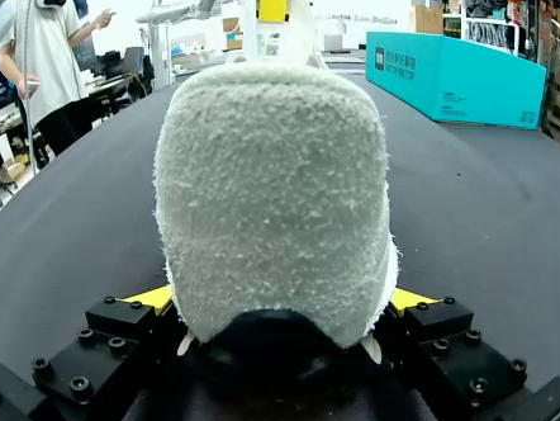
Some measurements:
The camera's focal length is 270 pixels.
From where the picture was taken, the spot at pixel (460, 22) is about 2596 millimeters away.
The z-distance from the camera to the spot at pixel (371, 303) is 73 millimeters.
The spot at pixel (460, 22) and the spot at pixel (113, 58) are 5469 millimeters apart.
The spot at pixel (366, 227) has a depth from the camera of 65 millimeters.
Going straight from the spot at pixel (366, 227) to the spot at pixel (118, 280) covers 158 millimeters.
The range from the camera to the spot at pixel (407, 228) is 174 millimeters.
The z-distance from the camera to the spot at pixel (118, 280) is 147 millimeters.
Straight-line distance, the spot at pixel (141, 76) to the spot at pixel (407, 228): 2558 millimeters.
